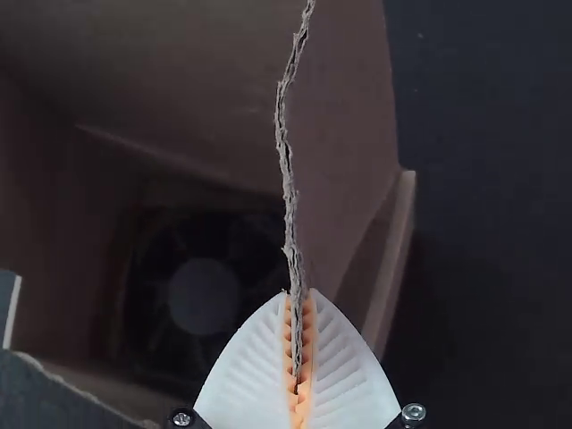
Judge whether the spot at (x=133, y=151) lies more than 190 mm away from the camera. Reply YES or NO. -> YES.
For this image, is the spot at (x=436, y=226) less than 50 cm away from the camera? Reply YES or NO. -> YES.
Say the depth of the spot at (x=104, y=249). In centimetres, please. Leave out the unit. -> 27
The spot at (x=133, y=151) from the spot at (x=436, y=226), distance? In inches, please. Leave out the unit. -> 7
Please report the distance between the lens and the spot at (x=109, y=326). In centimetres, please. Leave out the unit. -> 27
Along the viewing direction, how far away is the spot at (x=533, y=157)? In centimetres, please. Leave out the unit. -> 26
